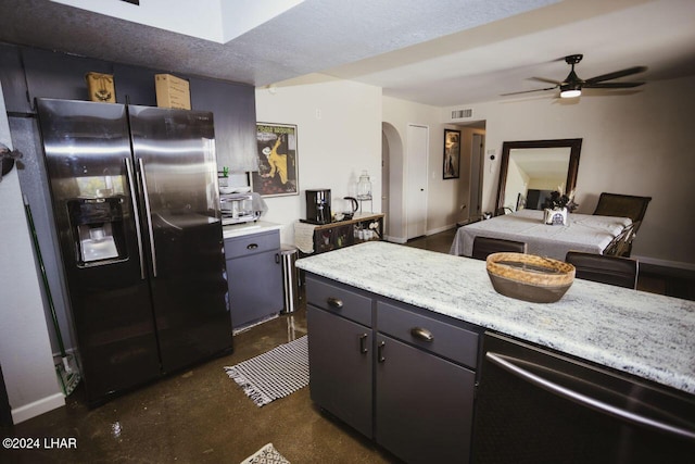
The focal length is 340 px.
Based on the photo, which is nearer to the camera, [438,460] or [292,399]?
[438,460]

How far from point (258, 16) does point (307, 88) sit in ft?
7.21

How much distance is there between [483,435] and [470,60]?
3515mm

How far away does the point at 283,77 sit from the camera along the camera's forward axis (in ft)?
9.64

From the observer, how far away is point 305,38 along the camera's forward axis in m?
2.07

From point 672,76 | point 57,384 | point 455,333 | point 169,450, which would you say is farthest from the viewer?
point 672,76

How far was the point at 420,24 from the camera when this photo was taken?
1.90 meters

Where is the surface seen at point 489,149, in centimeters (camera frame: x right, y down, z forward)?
(267, -156, 633)

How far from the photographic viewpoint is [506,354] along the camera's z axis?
1.14 m

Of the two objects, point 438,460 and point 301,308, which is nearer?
point 438,460

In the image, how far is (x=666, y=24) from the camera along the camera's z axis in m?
2.69

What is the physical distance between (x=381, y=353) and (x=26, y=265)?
2104 mm

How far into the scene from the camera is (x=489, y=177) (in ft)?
21.0

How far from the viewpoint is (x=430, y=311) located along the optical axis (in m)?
1.36

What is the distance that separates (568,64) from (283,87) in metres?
3.18

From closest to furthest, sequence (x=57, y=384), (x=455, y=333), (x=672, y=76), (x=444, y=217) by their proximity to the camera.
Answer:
(x=455, y=333) < (x=57, y=384) < (x=672, y=76) < (x=444, y=217)

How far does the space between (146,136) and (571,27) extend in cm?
329

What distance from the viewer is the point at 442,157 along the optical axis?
22.4 feet

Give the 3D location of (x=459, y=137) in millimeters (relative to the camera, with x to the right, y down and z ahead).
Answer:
(2432, -2045, 7270)

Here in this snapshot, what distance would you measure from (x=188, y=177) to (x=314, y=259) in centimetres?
106

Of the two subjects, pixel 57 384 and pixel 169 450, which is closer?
pixel 169 450

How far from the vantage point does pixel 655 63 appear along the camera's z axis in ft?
12.4

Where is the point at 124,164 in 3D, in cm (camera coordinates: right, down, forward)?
(-132, -40, 199)
